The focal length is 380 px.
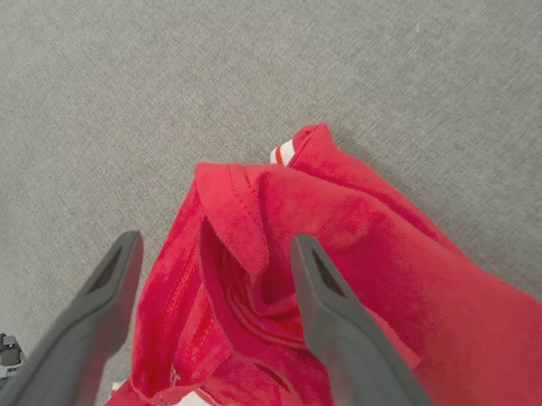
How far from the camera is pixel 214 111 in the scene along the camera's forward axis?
0.20 meters

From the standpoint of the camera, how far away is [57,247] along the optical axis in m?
0.22

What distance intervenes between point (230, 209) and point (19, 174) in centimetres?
20.1

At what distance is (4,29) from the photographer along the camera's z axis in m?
0.27

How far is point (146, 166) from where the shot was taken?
206mm

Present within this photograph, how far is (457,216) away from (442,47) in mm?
79

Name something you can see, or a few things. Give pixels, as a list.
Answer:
- garment (373, 271)

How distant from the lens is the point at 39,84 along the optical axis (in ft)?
0.80

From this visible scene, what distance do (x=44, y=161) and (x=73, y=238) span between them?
60 millimetres

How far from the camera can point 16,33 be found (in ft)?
0.85

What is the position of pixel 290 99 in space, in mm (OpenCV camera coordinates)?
(10, -52, 192)

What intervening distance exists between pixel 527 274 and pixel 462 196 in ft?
0.12

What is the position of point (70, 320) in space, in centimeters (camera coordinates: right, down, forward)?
(-3.8, 2.3, 6.9)

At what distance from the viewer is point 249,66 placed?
20.1 centimetres

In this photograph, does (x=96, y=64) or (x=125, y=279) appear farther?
(x=96, y=64)

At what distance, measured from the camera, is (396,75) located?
0.18m

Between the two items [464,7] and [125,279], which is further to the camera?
[464,7]
